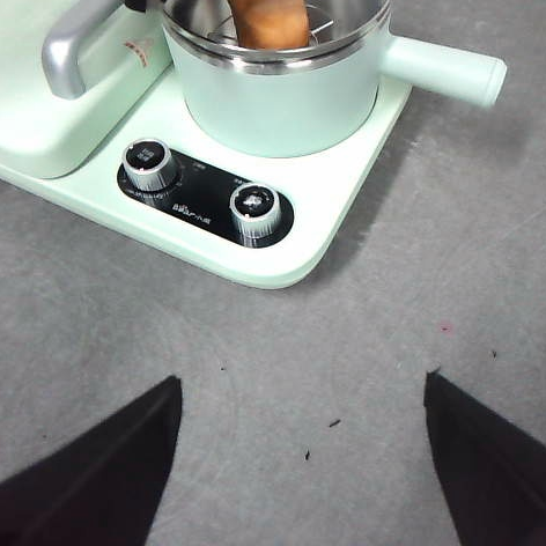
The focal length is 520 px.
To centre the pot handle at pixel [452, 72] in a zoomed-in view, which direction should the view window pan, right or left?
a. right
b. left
a.

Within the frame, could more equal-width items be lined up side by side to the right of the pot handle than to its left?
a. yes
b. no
b.

